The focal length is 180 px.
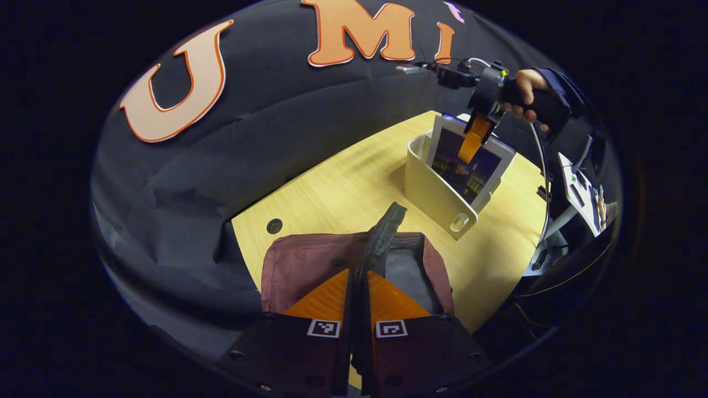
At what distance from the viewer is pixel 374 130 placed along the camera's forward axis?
679 millimetres

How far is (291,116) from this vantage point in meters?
0.378

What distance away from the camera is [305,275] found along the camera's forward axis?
33.6 centimetres

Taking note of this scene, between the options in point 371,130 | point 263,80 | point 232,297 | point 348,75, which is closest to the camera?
point 263,80

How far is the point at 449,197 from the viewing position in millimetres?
354

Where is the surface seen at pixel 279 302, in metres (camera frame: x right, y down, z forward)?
(-0.153, 0.235, 0.291)

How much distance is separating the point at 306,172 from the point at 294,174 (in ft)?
0.164

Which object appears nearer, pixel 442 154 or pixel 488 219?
pixel 442 154

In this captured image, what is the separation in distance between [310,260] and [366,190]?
0.978ft

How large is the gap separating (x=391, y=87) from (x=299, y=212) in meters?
0.578

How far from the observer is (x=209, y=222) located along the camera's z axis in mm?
443

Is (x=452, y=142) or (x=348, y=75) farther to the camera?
(x=348, y=75)

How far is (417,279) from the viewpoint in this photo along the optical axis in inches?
13.03

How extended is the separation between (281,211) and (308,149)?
0.793ft

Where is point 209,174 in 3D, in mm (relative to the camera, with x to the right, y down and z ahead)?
(-375, -86, 345)

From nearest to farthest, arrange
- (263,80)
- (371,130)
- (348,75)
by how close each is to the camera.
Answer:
(263,80), (348,75), (371,130)

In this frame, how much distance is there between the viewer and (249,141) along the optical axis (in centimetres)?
36.0

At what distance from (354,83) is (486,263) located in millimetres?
679

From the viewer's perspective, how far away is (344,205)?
1.723 feet

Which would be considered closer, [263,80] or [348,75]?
[263,80]

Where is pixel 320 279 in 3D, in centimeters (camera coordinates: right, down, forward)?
(-6.6, 17.9, 32.8)

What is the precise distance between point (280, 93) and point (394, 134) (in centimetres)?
54.0

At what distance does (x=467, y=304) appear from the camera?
31.0 centimetres
